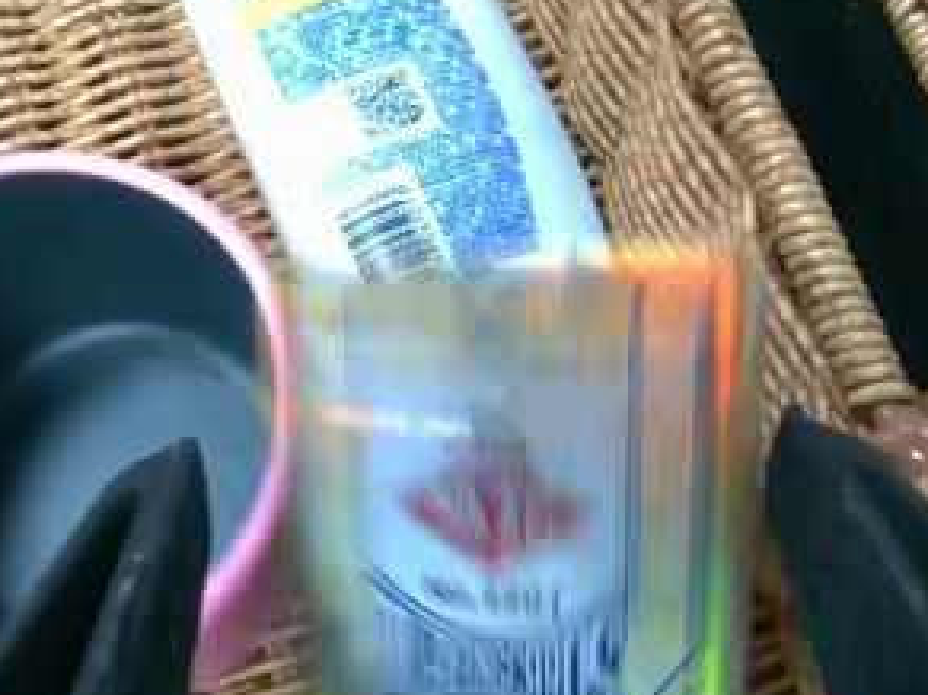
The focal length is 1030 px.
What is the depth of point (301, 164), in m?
0.192
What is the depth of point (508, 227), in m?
0.187
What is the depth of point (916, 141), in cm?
22.7
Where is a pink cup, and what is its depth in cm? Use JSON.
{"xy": [23, 326], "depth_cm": 19.7}
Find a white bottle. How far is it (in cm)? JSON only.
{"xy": [400, 132], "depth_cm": 19.2}
